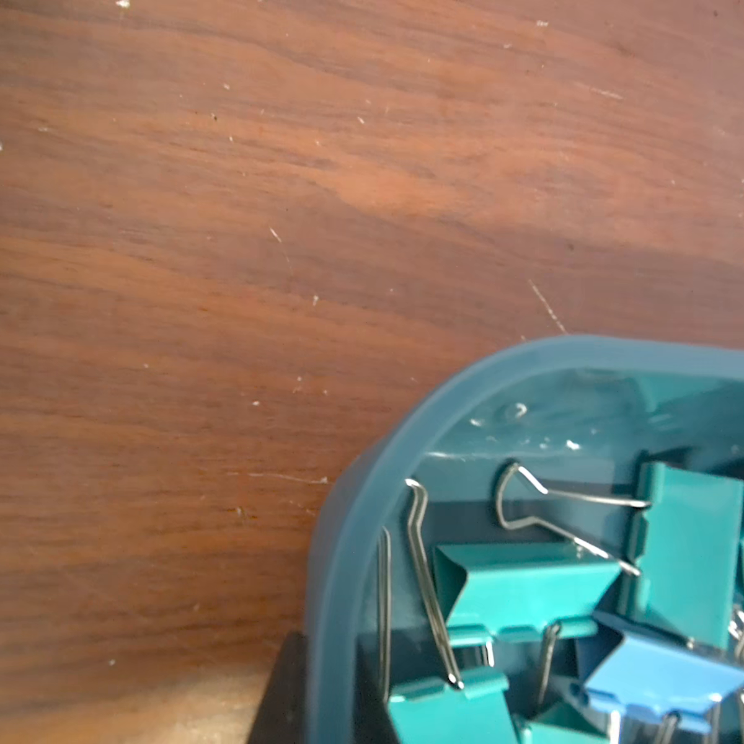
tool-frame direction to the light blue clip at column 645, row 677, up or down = down
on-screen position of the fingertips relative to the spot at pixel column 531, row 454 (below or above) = below
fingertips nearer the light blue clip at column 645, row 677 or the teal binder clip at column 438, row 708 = teal binder clip
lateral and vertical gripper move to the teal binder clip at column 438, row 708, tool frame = 34 mm to the right / 38 mm down
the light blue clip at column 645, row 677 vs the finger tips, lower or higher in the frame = lower
